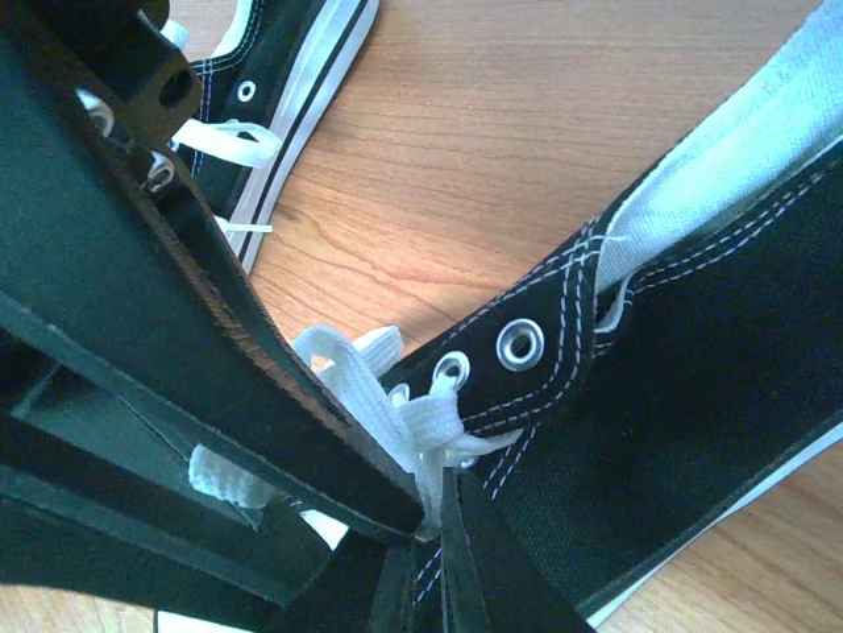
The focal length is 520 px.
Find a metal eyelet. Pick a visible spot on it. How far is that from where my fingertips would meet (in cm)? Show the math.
Where the fingertips would meet: pixel (427, 498), depth ≈ 9.5 cm
Metal eyelet: pixel (519, 343), depth ≈ 10.1 cm
Forward = object depth - fingertip depth = 10.1 - 9.5 = 0.6 cm
Right of the fingertips ≈ 1.8 cm
Down from the fingertips ≈ -2.8 cm
Distance = √(forward² + right² + down²) = √(0.6² + 1.8² + (-2.8)²) = 3.4 cm
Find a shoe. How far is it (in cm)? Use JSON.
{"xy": [282, 60], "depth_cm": 21.9}
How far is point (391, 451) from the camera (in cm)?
9.6
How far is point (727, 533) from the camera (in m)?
0.121
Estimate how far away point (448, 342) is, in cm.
11.5
